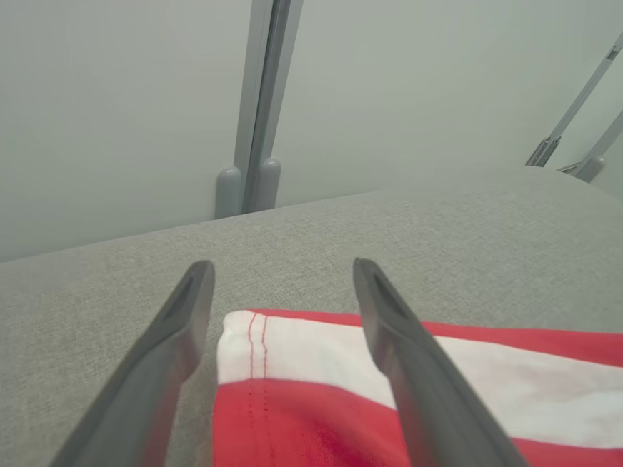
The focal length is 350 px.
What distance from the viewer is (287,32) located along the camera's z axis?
1.440 feet

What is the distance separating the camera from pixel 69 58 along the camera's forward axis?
33.3 centimetres

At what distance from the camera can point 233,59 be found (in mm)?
444

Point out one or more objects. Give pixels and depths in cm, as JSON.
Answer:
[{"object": "metal post", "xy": [261, 79], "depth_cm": 48.2}]

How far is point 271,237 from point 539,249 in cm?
24.9

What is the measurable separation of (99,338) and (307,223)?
0.159 meters

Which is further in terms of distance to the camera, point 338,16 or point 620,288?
point 338,16

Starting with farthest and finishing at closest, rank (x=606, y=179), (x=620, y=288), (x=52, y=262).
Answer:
(x=606, y=179)
(x=620, y=288)
(x=52, y=262)

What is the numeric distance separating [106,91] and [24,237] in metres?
0.213

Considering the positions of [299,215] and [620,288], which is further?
[620,288]

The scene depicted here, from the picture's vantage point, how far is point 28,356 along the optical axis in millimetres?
136

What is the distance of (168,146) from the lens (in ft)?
1.509

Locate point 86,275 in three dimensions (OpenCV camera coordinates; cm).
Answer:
(-12.1, 2.3, 17.9)

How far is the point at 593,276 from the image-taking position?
31.2 centimetres

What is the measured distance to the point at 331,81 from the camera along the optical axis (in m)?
0.522

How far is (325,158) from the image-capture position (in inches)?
24.39

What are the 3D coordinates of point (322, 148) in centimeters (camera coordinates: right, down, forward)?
(1.8, -14.3, 60.0)

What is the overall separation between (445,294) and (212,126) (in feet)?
1.262
